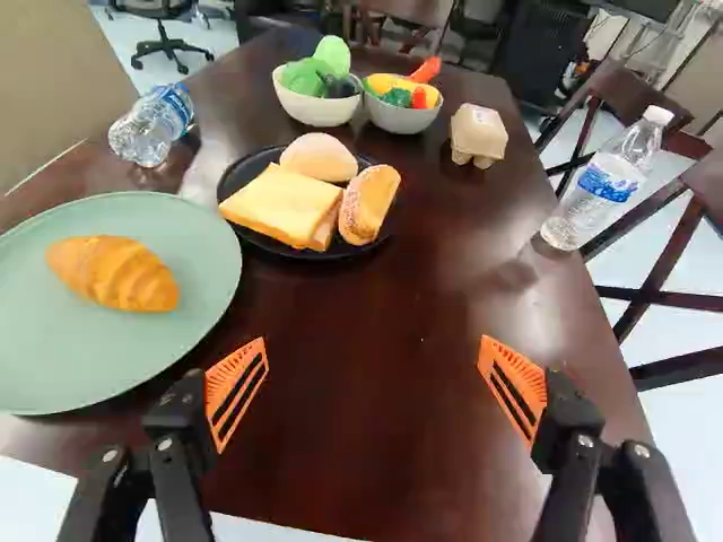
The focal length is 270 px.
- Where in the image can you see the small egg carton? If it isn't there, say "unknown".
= (478, 134)
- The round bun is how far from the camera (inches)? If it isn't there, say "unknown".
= 15.2
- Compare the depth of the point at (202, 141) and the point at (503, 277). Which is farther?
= point at (202, 141)
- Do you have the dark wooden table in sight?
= Yep
